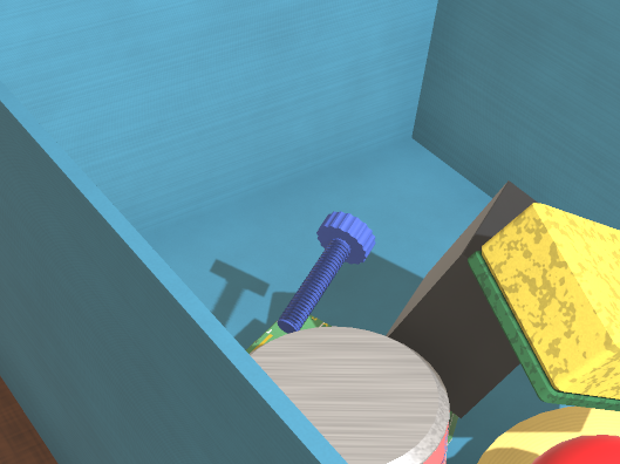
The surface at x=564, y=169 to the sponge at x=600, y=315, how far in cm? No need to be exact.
23 centimetres
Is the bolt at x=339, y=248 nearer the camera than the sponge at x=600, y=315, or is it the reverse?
the sponge
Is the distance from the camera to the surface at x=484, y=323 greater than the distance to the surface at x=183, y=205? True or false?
false
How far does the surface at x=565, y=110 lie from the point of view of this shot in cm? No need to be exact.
53 centimetres
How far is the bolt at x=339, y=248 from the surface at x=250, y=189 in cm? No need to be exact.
15 centimetres
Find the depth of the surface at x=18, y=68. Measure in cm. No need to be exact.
43 centimetres
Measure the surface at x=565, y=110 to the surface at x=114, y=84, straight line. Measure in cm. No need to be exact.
23 centimetres
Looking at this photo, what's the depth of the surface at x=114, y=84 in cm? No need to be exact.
47 centimetres
